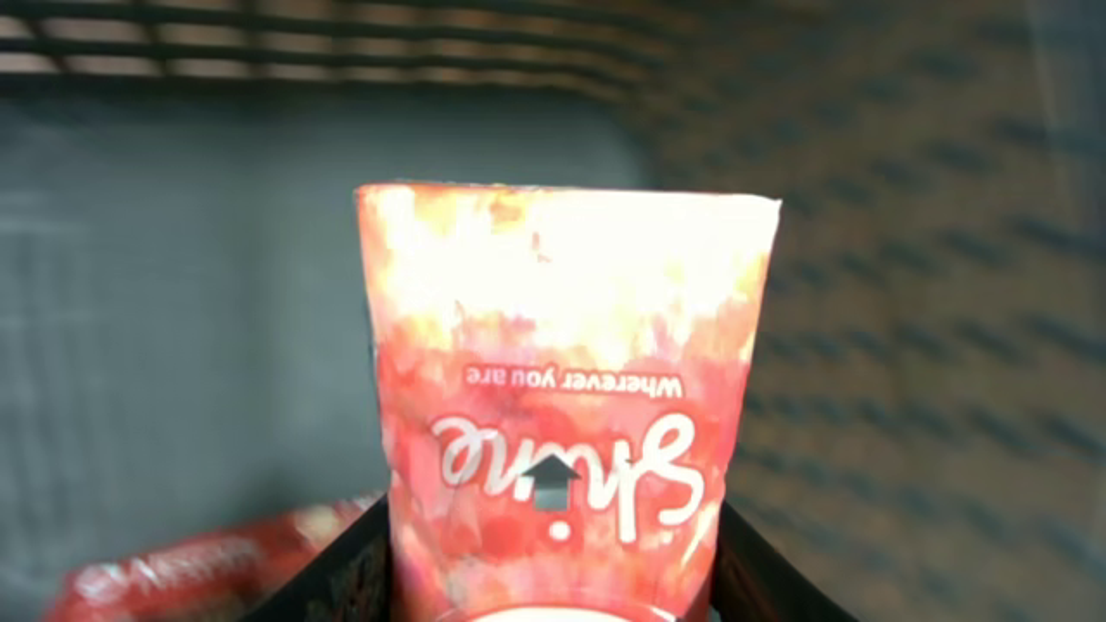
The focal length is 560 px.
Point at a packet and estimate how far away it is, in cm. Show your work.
Pixel: (565, 299)
Edges: (380, 401), (738, 411)
Size in pixels = √((738 − 380)² + (411 − 401)²) = 358 px
Physical size ≈ 4.4 cm
Distance from the camera = focal length × physical size ÷ size in pixels = 560 × 4.4 ÷ 358 = 6.9 cm
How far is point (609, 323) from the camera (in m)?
0.063
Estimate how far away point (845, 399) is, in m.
0.254
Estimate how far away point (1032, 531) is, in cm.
20.1
